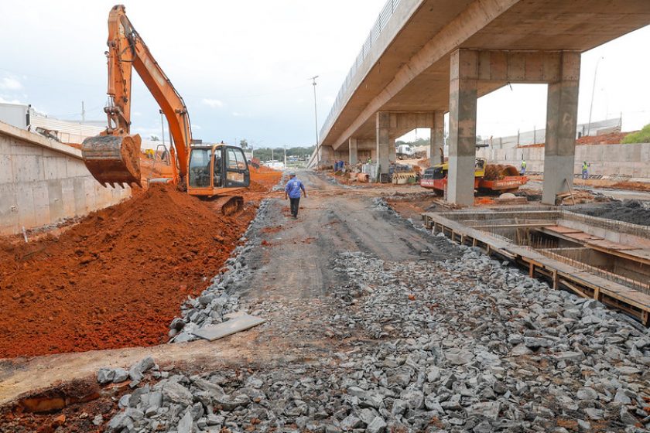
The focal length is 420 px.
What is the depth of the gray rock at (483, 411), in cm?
372.7
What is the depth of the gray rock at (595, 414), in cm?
370.3
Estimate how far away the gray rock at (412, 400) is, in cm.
393.1
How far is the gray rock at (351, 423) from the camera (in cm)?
359.0
